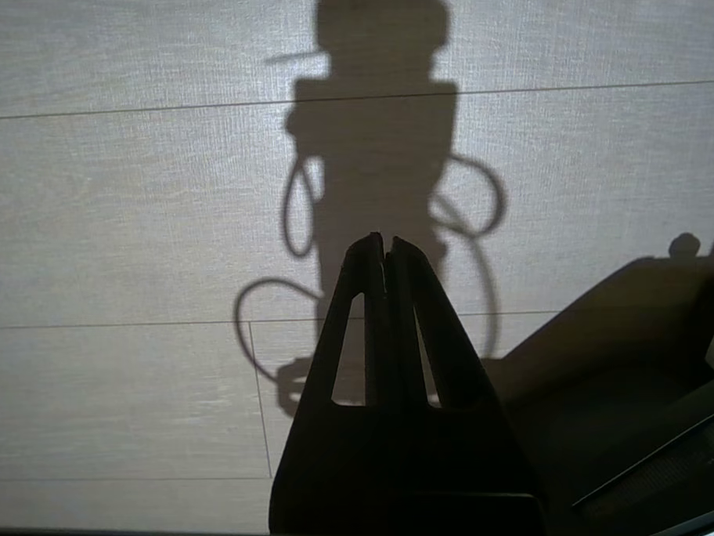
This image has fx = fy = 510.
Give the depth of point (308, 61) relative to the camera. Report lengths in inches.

Depth: 15.7 in.

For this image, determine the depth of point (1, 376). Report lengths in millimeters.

The camera is 514 mm from point (1, 376).

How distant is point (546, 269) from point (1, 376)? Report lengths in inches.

Estimated: 21.9 in.

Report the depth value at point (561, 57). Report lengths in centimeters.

I'd estimate 39.9 cm.

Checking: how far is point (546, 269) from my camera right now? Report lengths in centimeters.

I'd say 46.4 cm.

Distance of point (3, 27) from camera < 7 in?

No.

